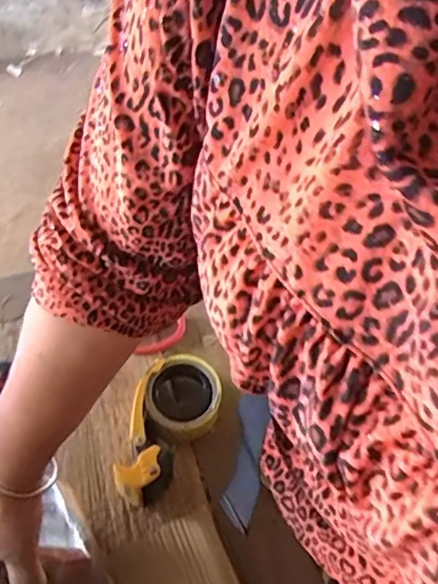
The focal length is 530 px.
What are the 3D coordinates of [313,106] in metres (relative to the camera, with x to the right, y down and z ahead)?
(0.034, -0.066, 0.183)

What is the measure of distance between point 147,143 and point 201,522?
467 millimetres

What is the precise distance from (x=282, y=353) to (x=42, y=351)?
0.210 meters

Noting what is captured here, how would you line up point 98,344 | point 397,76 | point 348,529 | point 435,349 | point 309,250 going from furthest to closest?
point 98,344
point 348,529
point 309,250
point 435,349
point 397,76

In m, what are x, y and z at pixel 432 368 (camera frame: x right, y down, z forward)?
(0.070, 0.024, 0.179)

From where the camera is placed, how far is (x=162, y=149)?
254mm

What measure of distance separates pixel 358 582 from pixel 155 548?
0.873 feet

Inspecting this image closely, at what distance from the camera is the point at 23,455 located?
15.95 inches

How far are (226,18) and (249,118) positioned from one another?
3.8 centimetres

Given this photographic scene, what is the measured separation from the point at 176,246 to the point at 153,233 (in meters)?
0.018

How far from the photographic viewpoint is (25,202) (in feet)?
6.385

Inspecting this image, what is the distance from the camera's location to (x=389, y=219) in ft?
0.588

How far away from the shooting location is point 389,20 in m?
0.120

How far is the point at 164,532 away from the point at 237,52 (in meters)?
0.535

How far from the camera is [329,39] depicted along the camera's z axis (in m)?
0.166

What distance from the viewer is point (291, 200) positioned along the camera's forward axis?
0.656ft

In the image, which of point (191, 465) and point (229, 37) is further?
point (191, 465)

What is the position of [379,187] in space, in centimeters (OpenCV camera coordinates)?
(5.4, -3.5, 17.6)

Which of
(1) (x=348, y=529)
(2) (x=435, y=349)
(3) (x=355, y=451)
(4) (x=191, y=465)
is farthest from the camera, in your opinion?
(4) (x=191, y=465)

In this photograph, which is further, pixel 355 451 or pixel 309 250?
pixel 355 451

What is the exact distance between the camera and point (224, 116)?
0.685 ft

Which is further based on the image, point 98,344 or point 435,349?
point 98,344

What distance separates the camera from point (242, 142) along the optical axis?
0.207 m
